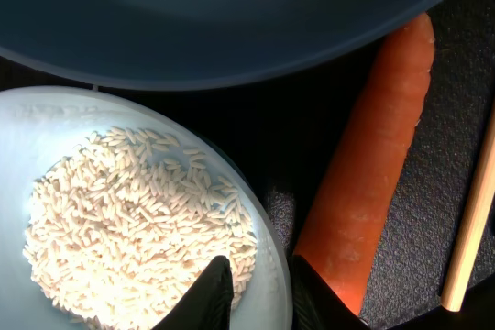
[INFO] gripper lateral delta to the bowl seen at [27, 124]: left by 0.076 meters
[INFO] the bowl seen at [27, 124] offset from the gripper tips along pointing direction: 0.023 meters
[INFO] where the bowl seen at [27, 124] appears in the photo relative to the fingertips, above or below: above
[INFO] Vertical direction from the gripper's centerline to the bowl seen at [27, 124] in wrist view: up
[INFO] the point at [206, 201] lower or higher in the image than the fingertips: higher
